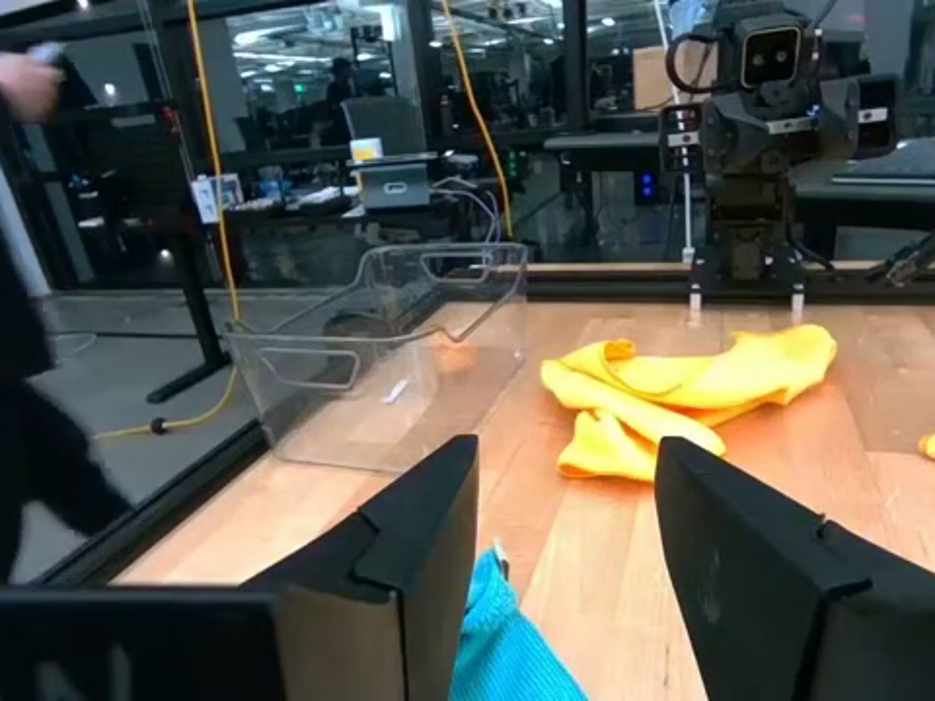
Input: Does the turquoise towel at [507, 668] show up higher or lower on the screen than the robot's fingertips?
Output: lower
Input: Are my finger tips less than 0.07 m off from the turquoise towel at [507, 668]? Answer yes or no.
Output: no
